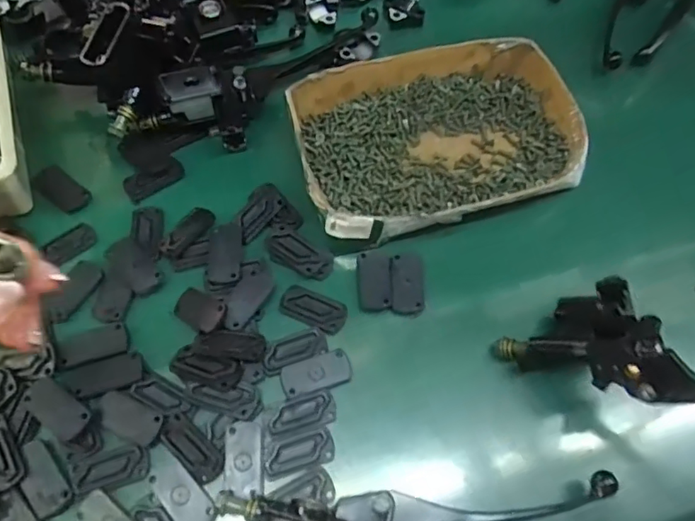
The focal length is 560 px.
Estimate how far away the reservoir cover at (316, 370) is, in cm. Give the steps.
Opposite edges: (281, 386), (350, 363)
Physical size ≈ 5.0 cm
Size in pixels = √((350 - 281)² + (386 - 363)²) = 73 px
Depth = focal length × physical size / size in pixels = 560 × 5.0 / 73 = 38.4 cm
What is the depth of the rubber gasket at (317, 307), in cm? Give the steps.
Opposite edges: (282, 294), (344, 323)
Physical size ≈ 5.0 cm
Size in pixels = √((344 - 282)² + (323 - 294)²) = 68 px
Depth = focal length × physical size / size in pixels = 560 × 5.0 / 68 = 41.2 cm
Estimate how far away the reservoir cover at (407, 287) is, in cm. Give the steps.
Opposite edges: (406, 252), (408, 315)
Physical size ≈ 4.7 cm
Size in pixels = √((408 - 406)² + (315 - 252)²) = 63 px
Depth = focal length × physical size / size in pixels = 560 × 4.7 / 63 = 41.8 cm
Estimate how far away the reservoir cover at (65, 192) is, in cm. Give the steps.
Opposite edges: (39, 171), (84, 207)
Physical size ≈ 4.7 cm
Size in pixels = √((84 - 39)² + (207 - 171)²) = 58 px
Depth = focal length × physical size / size in pixels = 560 × 4.7 / 58 = 45.4 cm
